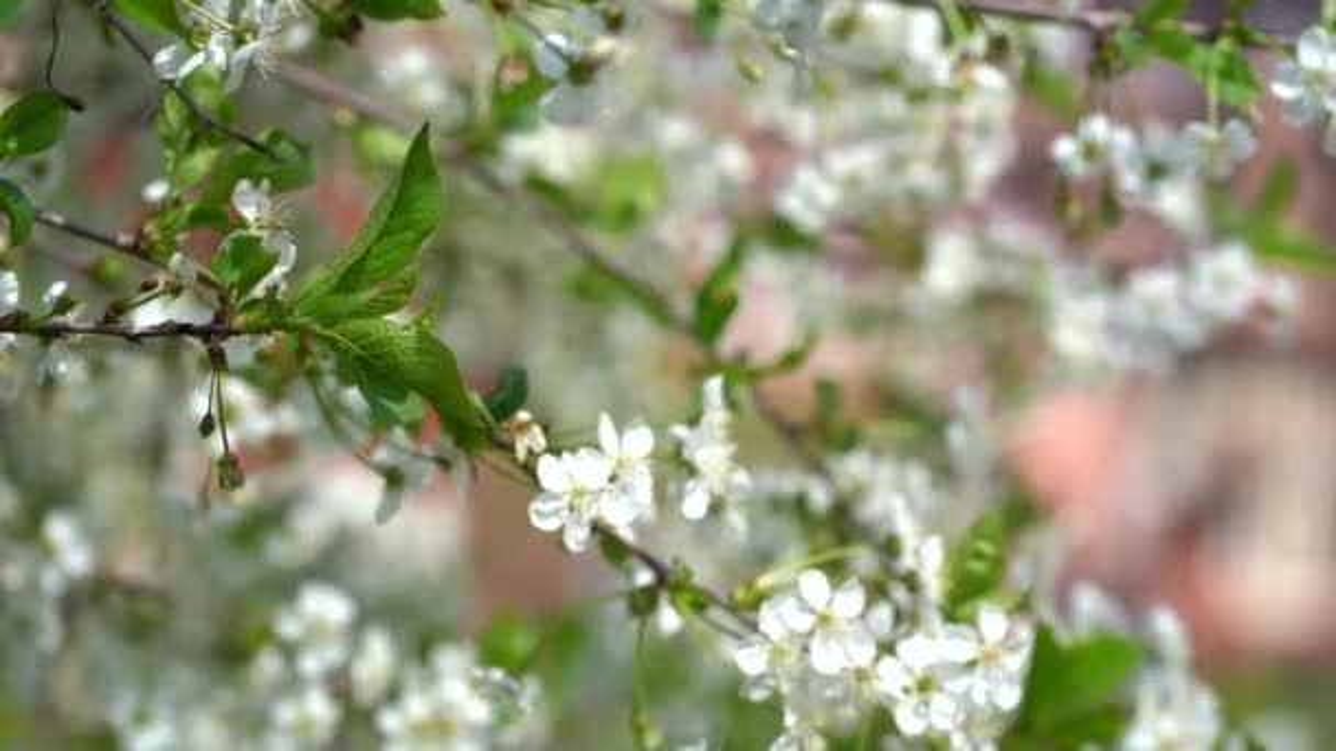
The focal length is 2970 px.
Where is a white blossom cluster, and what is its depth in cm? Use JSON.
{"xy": [1161, 308], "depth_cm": 113.0}
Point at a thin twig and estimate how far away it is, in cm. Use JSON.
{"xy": [548, 222], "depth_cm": 98.1}
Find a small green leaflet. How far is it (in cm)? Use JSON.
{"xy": [383, 238], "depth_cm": 68.2}
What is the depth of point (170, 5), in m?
0.697
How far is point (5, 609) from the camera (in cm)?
94.6
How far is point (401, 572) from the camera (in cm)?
135.4
